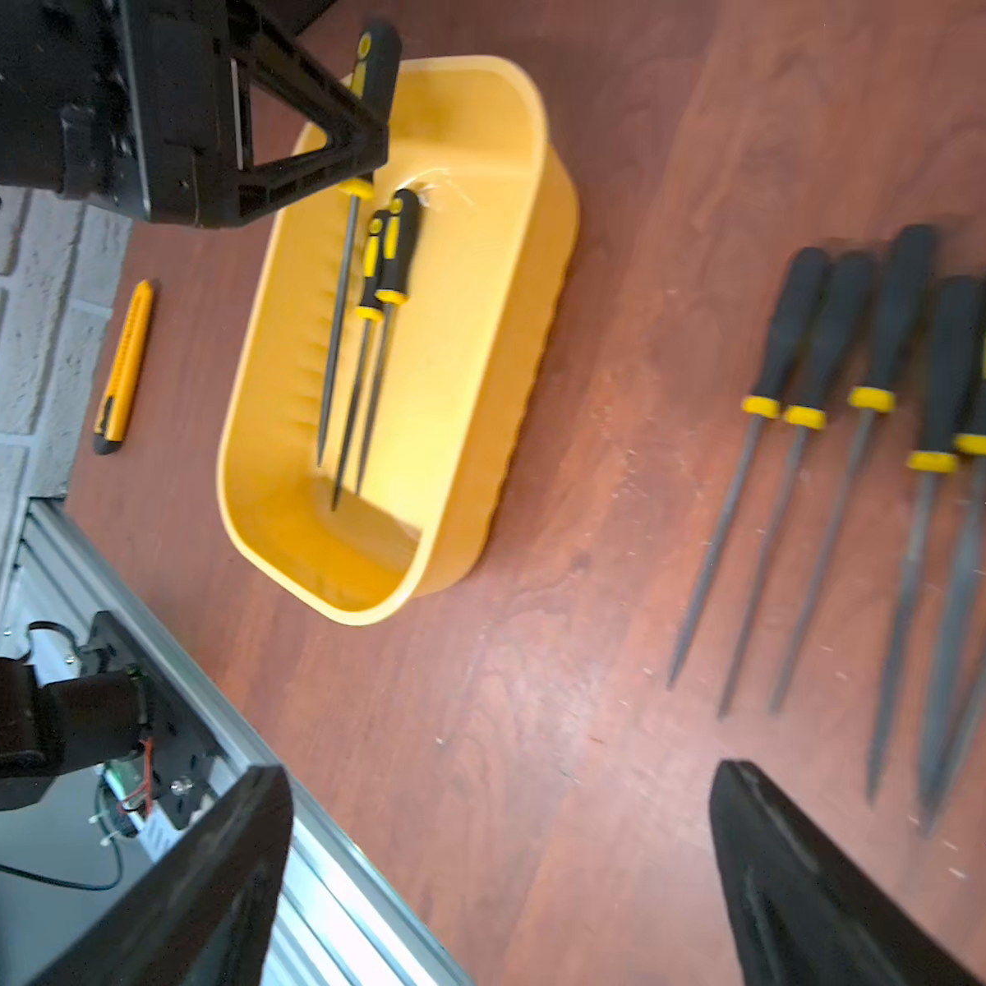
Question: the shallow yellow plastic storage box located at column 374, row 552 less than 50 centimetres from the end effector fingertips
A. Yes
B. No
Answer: A. Yes

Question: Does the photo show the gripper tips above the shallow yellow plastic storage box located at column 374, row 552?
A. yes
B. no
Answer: B. no

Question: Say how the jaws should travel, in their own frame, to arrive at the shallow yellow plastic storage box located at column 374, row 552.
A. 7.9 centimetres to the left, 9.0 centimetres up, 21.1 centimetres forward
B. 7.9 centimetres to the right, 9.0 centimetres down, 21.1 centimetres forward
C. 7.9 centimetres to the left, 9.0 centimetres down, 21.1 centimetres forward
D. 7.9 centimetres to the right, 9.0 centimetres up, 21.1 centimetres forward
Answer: C. 7.9 centimetres to the left, 9.0 centimetres down, 21.1 centimetres forward

